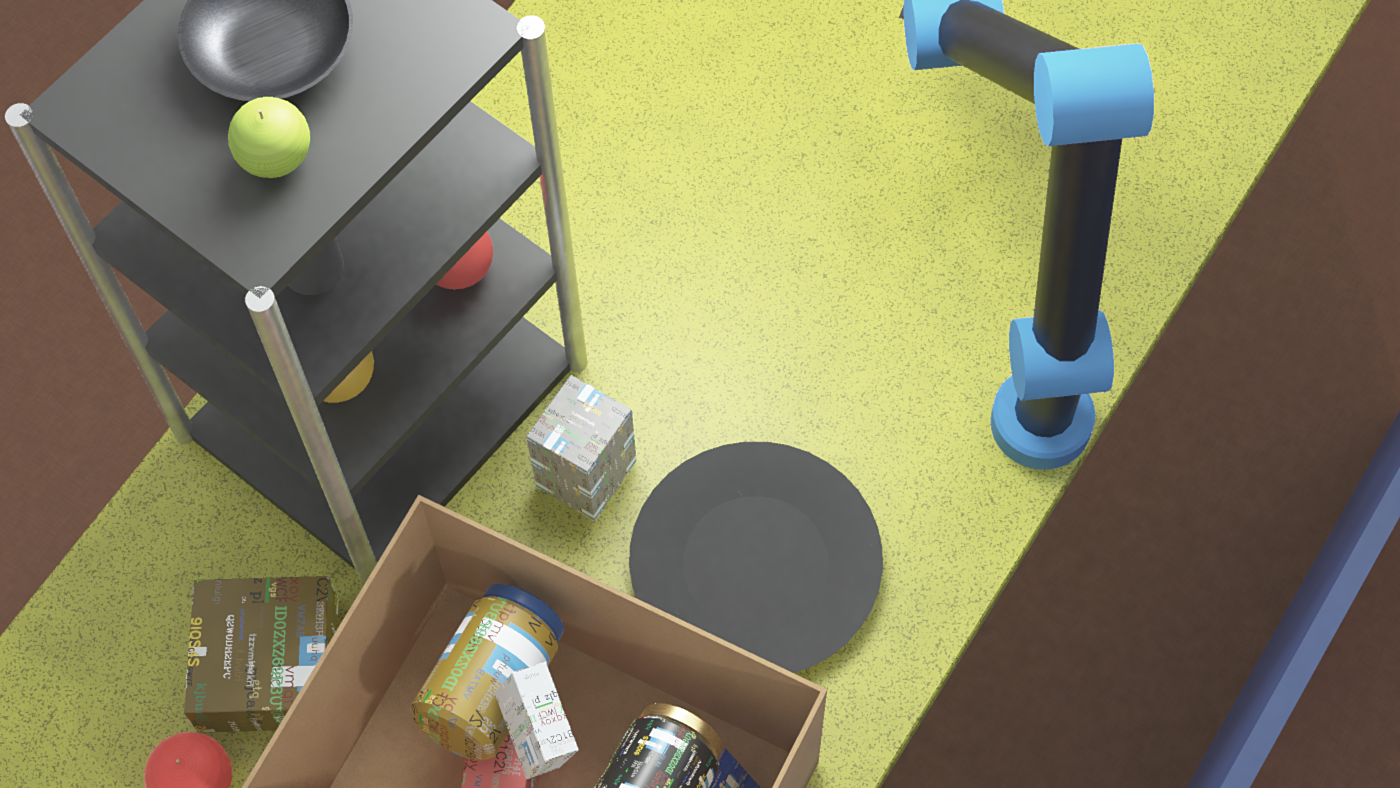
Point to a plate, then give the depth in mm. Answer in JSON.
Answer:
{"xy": [760, 551], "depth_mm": 2238}

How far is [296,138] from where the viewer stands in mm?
1704

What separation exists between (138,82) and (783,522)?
2.591 feet

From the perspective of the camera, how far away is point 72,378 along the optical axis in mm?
3374

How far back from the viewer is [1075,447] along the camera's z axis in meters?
2.25

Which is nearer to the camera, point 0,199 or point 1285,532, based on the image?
point 1285,532

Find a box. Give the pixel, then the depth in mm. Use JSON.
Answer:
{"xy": [536, 720], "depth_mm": 1927}

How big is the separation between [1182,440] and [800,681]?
1494 mm

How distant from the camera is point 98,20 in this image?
3644 millimetres

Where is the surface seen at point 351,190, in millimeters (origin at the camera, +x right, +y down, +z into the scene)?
(-263, -153, 1734)

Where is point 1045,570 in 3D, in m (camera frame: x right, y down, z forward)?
(0.484, 0.247, 3.226)

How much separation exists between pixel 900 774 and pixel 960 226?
0.99 m

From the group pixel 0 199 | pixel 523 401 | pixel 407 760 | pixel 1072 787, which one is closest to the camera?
pixel 407 760

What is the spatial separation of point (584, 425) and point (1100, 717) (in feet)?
4.06

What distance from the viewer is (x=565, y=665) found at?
7.191 feet

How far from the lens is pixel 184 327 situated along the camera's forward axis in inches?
83.47

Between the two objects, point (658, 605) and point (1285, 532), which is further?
point (1285, 532)

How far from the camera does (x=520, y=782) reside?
6.725 feet

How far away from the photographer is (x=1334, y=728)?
3122mm
